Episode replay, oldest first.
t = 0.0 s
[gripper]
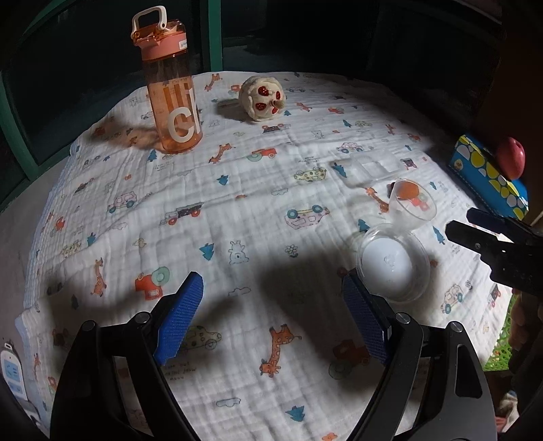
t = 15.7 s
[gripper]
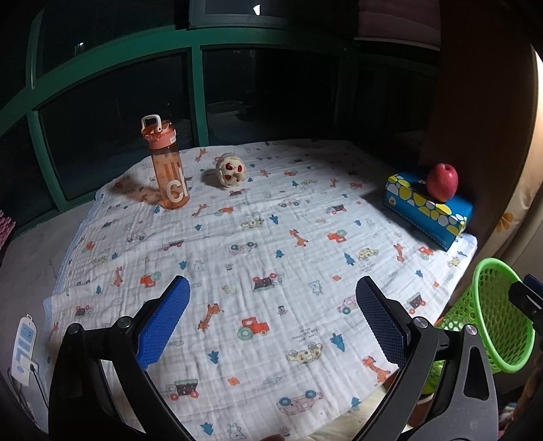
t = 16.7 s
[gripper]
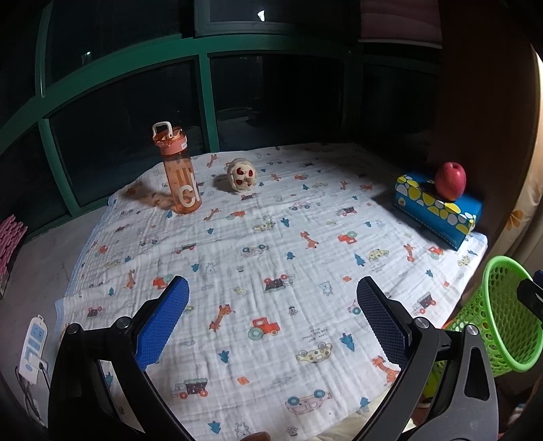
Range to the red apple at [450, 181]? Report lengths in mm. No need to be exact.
~319 millimetres.
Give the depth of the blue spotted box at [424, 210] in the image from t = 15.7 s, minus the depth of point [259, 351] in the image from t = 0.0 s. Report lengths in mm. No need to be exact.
226 millimetres.
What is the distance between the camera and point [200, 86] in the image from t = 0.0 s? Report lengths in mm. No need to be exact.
~408 millimetres.
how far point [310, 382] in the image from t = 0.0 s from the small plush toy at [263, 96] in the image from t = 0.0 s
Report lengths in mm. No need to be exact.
~396 millimetres.
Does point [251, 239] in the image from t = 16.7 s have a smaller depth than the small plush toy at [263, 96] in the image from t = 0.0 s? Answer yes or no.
No.
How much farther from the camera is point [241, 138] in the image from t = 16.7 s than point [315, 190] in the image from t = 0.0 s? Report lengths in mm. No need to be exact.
453 millimetres.
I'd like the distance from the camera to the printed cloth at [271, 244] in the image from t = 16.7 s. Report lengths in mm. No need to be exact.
~409 millimetres.
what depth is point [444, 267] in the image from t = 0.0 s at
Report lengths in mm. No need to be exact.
~200 millimetres.
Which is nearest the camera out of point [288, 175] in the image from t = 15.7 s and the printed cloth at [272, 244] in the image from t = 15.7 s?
The printed cloth at [272, 244] in the image from t = 15.7 s.
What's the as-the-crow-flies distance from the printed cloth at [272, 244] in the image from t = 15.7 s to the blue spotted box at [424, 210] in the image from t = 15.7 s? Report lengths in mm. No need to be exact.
~348 millimetres.
